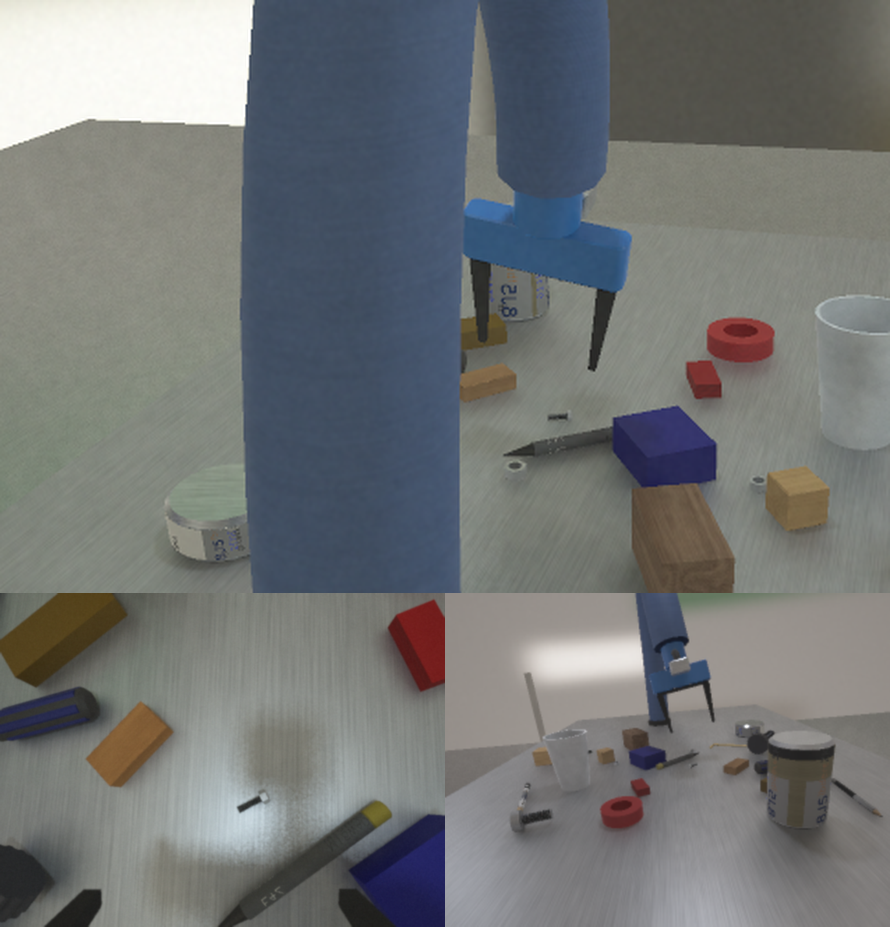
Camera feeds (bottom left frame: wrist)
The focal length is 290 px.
> If the end effector travels 5.3 in straight along where it's pointed, does it stop short of the marker? Write 1 for yes and 0 for no.
0
> If the end effector travels 5 in straight along where it's pointed, does it stop short of the bolt at <255, 801>? Write 1 for yes and 0 for no.
0
> If the end effector travels 2 in straight along where it's pointed, does it stop short of the screwdriver? Write 1 for yes and 0 for no.
1
